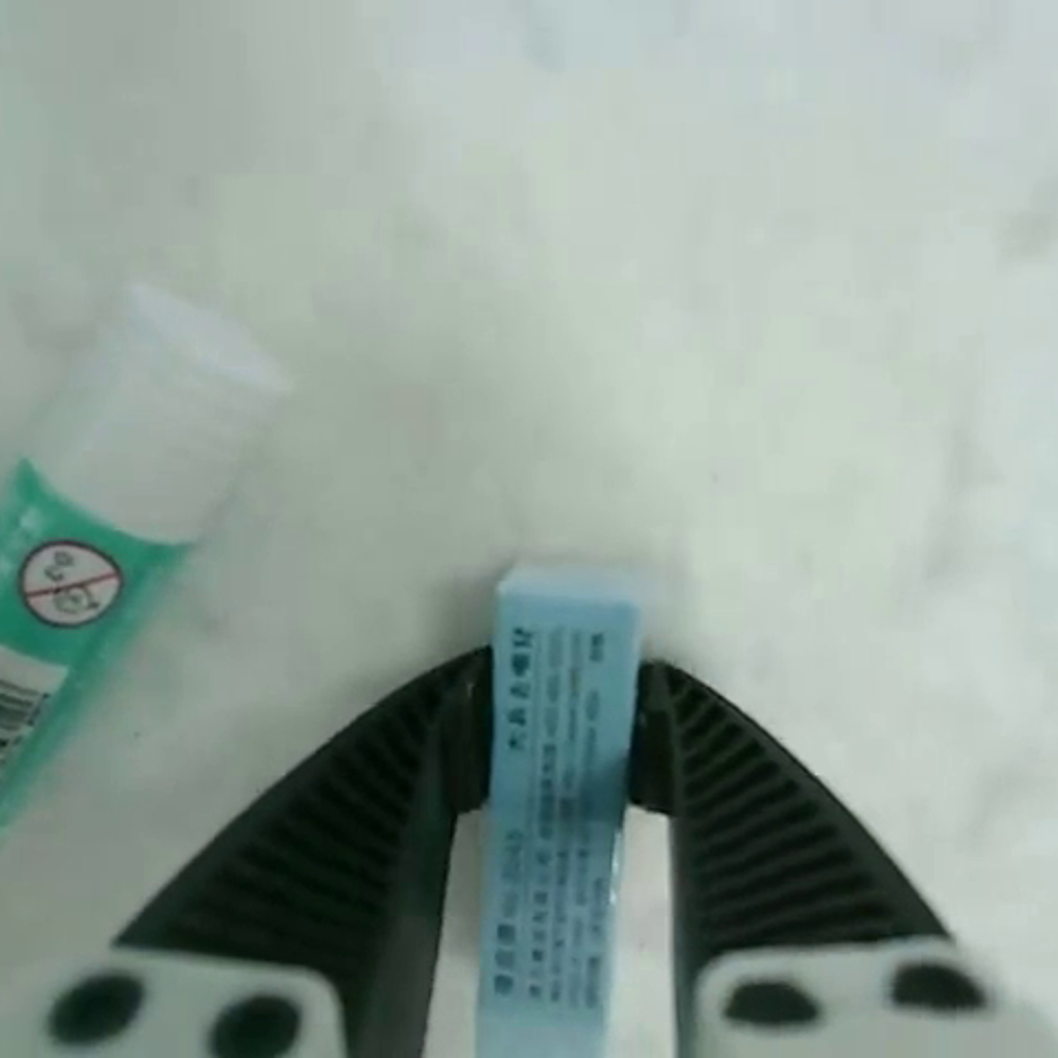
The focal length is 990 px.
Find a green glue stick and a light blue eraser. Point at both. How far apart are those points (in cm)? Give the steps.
Green glue stick: at (40, 619), depth ≈ 10.2 cm
Light blue eraser: at (557, 818), depth ≈ 12.0 cm
Difference in the image plane ≈ 5.8 cm
Depth difference = 12.0 - 10.2 = 1.8 cm
Straight-line distance = sqrt(difference in the image plane^2 + depth difference^2) = sqrt(5.8^2 + 1.8^2) = 6.1 cm
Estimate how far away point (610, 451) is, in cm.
11.5
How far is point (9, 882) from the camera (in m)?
0.131
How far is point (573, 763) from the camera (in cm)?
11.8
